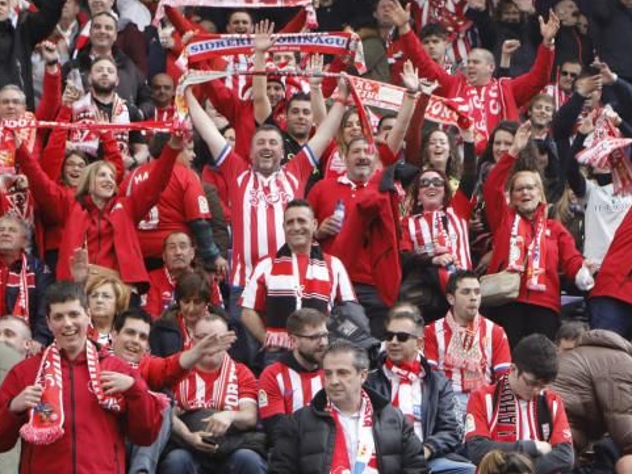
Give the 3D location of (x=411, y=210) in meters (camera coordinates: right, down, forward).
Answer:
(0.64, -0.18, 12.98)

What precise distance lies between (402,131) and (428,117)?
3.49 feet

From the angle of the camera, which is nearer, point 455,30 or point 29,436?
point 29,436

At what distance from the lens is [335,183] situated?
1282 cm

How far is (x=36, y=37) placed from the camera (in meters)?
15.5

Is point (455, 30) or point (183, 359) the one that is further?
point (455, 30)

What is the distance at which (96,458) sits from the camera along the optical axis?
29.5ft

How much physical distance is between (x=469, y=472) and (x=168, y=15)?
25.4 ft

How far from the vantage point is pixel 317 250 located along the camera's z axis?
38.4 feet

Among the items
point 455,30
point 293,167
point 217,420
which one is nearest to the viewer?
point 217,420

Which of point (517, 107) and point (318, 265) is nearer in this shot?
point (318, 265)

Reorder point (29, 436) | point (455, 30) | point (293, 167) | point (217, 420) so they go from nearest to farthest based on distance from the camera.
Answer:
point (29, 436), point (217, 420), point (293, 167), point (455, 30)

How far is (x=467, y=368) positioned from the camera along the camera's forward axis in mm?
11397

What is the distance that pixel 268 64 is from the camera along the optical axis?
1475cm

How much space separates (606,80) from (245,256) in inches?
149

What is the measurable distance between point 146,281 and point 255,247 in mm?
722

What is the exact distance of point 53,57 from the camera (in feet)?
48.9

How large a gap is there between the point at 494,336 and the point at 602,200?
3.08 metres

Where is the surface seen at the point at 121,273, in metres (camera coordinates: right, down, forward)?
(-1.21, 0.23, 12.17)

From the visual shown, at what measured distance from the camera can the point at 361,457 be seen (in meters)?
9.17

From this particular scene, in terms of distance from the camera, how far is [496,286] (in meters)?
12.2

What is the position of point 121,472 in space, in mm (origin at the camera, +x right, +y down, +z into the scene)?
(-898, 1088, 9083)

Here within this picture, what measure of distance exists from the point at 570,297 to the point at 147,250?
3.08 m
